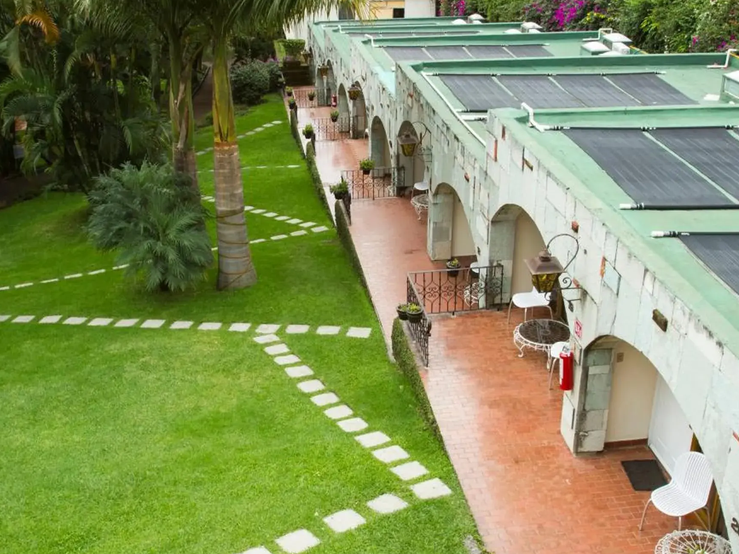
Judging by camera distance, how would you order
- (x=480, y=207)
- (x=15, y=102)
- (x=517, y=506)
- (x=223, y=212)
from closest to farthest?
(x=517, y=506)
(x=480, y=207)
(x=223, y=212)
(x=15, y=102)

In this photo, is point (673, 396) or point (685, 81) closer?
point (673, 396)

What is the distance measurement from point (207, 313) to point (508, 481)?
9925mm

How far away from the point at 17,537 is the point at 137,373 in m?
5.45

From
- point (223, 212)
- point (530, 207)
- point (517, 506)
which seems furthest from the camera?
point (223, 212)

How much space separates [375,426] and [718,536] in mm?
5936

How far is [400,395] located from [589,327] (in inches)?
179

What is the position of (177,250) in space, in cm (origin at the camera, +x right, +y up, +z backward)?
(-456, 63, -2044)

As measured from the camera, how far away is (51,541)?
40.6ft

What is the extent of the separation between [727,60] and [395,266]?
9.70 m

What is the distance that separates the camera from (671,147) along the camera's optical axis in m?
14.5

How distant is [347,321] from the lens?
19.7 metres

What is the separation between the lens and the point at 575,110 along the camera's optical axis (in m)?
16.2

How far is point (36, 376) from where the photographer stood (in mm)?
17898

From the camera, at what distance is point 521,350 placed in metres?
16.5

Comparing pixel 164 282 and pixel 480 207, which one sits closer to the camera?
pixel 480 207

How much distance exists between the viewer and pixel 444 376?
1588 centimetres

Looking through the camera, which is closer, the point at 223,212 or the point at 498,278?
the point at 498,278

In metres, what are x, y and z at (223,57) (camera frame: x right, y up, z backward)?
(-3.35, 5.03, -19.67)

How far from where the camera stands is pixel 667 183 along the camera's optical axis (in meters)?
13.1

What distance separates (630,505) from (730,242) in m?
3.97

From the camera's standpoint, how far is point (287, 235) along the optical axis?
26775mm

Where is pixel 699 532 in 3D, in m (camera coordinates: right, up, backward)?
(3.80, -2.95, -10.48)
